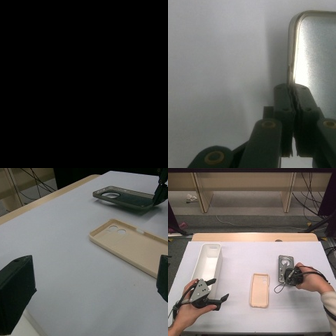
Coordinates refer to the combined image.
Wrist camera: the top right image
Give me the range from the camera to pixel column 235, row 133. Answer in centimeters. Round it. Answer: about 13 centimeters
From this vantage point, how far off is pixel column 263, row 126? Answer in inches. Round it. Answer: about 3 inches
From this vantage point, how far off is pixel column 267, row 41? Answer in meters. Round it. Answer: about 0.12 meters
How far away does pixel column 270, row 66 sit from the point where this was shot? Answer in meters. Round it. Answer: about 0.12 meters
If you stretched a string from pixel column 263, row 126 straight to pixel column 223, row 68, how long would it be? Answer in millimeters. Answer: about 65 millimeters
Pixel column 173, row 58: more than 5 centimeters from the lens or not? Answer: yes
